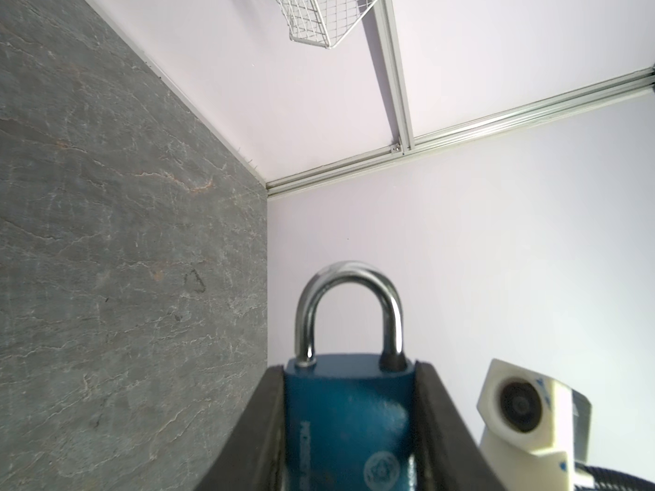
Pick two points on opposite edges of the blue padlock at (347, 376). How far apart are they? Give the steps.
Real size ≈ 3.5 cm
Edge pixels: (284, 377), (413, 375)
Size in pixels = √((413 − 284)² + (377 − 375)²) = 129 px
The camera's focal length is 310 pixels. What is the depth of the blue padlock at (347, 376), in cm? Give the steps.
Distance from the camera = focal length × real size ÷ size in pixels = 310 × 3.5 ÷ 129 = 8.4 cm
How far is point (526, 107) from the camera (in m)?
0.752
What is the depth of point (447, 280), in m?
0.678
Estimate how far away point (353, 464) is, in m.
0.077
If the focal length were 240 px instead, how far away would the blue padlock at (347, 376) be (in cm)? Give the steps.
Distance from the camera = focal length × real size ÷ size in pixels = 240 × 3.5 ÷ 129 = 6.5 cm
